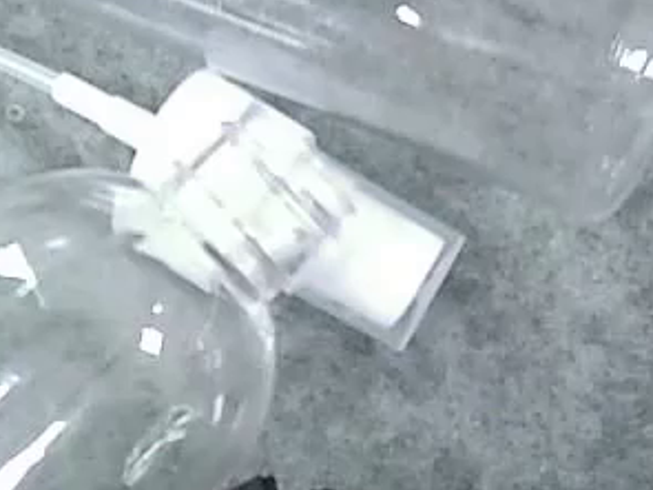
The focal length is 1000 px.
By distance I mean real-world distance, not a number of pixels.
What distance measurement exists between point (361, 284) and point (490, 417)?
0.090 ft

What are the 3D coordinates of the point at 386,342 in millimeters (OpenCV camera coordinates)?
(9, 15, 148)

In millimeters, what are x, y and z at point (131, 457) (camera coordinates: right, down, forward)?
(-29, 31, 145)

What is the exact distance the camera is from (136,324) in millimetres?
150

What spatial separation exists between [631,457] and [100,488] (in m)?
0.08

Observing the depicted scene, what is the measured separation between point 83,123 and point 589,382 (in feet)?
0.29

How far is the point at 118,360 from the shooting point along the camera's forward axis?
5.85 inches

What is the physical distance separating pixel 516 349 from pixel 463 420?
0.01 metres

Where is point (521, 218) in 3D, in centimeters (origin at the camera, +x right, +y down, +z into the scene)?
(3.0, -0.4, 15.3)

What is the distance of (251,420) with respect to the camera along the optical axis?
146 millimetres

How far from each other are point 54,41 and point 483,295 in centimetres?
7.9

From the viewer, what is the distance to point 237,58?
161mm

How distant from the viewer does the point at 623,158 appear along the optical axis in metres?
0.15

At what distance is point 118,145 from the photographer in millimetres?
158

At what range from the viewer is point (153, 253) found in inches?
5.81

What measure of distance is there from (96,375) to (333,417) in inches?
1.40

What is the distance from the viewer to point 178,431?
14.6 cm

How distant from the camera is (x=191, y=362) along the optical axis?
0.15 m
